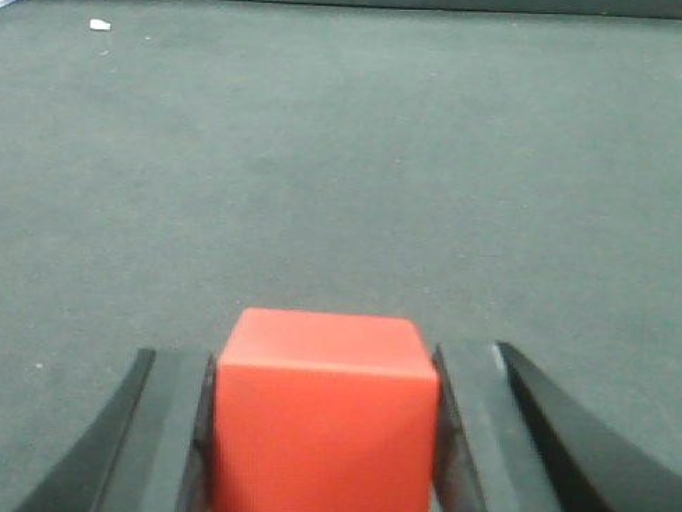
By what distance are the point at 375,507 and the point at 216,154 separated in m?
0.63

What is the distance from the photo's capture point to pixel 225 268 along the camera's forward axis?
0.55 m

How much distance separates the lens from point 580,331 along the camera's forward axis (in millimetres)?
475

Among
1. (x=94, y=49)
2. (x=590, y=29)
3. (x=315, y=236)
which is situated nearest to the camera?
(x=315, y=236)

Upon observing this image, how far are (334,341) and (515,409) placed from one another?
3.2 cm

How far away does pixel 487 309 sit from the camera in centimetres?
49.7

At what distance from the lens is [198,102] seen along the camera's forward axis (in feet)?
2.64

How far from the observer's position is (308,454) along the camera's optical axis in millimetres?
109

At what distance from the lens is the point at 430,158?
2.192 ft

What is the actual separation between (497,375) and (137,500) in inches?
2.11

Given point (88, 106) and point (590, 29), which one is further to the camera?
point (590, 29)

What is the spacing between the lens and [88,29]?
1.03 m

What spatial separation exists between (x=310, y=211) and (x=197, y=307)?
14.6 cm

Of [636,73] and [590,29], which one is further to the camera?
[590,29]

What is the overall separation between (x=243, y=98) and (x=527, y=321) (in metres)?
0.47

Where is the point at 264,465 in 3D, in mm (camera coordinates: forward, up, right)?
(109, -32, -12)

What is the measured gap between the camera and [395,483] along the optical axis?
0.363 ft

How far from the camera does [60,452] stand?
16.54 inches

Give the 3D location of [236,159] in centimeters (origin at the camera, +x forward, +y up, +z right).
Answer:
(69.3, 9.8, -10.6)

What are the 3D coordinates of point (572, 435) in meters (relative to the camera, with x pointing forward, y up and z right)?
(0.088, -0.022, 0.028)

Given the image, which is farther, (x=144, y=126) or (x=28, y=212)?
(x=144, y=126)

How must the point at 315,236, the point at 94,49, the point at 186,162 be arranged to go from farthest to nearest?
the point at 94,49 → the point at 186,162 → the point at 315,236
